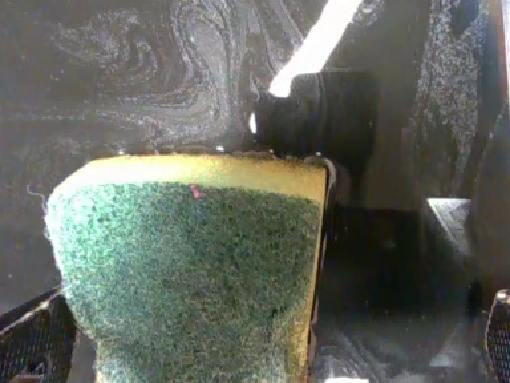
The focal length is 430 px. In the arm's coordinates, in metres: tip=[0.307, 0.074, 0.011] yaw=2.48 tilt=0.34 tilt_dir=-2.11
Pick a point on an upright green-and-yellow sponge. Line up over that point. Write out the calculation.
Upright green-and-yellow sponge: at (191, 263)
Going straight down, the gripper lands at: (279, 313)
Offset right in the picture ≈ -0.017 m
Offset up in the picture ≈ 0.015 m
Picture right, in the arm's axes = (cos(yaw), sin(yaw)) = (cos(2.48), sin(2.48)) = (-0.789, 0.614)
Picture up, in the arm's axes = (-sin(yaw), cos(yaw)) = (-0.614, -0.789)
Move = offset right · picture right + offset up · picture up = -0.017 · (-0.789, 0.614) + 0.015 · (-0.614, -0.789) = (0.004, -0.022) m
New position = tip + move = (0.307, 0.074) + (0.004, -0.022) = (0.311, 0.052) m
Length of the move = √(0.004² + (-0.022)²) = 0.022 m
Lined up to begin with (within 0.02 m)? 0.022 ≥ 0.02, so no
